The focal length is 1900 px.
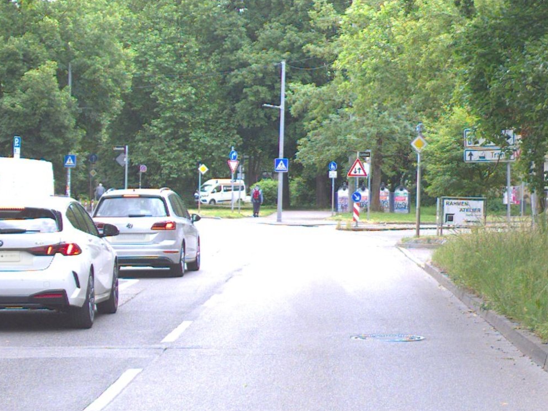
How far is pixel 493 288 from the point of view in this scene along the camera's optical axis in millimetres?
25657

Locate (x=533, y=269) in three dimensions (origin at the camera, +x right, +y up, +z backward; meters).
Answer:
(3.23, -0.79, -23.50)

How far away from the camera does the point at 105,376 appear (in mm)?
15908

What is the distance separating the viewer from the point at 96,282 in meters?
20.3

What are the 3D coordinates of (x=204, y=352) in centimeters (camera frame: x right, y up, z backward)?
(-66, -140, -1821)

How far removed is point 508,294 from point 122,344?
6801mm

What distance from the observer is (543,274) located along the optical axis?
23.0 metres

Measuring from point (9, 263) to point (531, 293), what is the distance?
6.05m

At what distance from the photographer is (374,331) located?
20.9 meters

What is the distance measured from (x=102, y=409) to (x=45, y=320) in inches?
267

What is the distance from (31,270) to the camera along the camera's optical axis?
20087 mm

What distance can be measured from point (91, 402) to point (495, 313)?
423 inches

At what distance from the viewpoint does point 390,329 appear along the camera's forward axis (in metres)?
21.4

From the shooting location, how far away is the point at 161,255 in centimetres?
3304

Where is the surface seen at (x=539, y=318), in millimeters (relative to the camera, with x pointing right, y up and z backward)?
(2755, -1163, -19610)

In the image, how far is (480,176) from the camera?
56.2 metres
